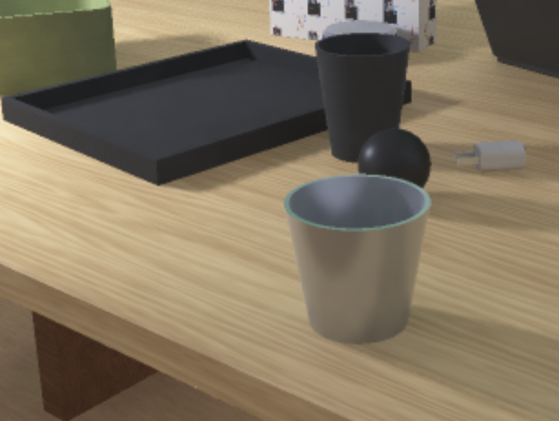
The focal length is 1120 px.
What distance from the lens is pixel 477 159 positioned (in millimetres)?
914

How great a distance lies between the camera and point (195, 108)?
109.9 cm

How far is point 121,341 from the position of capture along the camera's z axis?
2.379ft

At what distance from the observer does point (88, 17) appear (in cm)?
117.1

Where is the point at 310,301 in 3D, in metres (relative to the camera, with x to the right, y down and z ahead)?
(0.019, 0.054, 0.672)

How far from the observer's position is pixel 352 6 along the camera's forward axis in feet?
4.274

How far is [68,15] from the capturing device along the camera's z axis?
45.82 inches

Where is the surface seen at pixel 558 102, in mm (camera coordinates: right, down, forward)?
(274, -105, 1084)

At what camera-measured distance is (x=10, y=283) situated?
79.8cm

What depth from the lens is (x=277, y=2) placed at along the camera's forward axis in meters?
1.355

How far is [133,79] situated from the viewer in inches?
46.20
